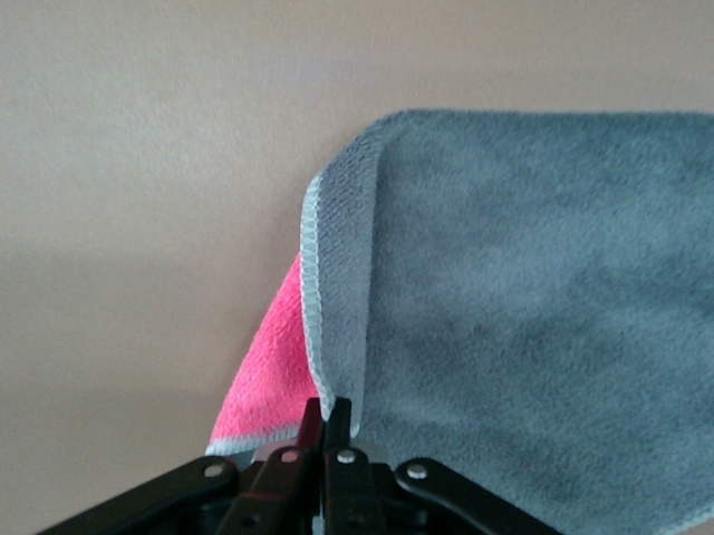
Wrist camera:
From where this photo was taken, how far away is the spot at x=555, y=255, in cm?
=> 17.0
Tell me the distance between the camera and the spot at x=293, y=154. I need it in cm.
=> 17.2
how far away is the spot at x=555, y=255 from the spot at x=293, y=154
I need it in cm.
=> 11.1
Could you estimate how far the spot at x=311, y=142 is from the camera, in cm?
=> 17.2
Estimate the camera's range to the spot at x=77, y=190. I need it in cm.
=> 17.3
Depth to the spot at x=661, y=437, please. I need it in cm.
=> 17.7
how far is it the spot at x=384, y=101 to the spot at x=172, y=41
I need it in cm.
=> 8.7
Where along the depth axis is the spot at x=384, y=101, counting from the camera, in cm?
=> 17.0
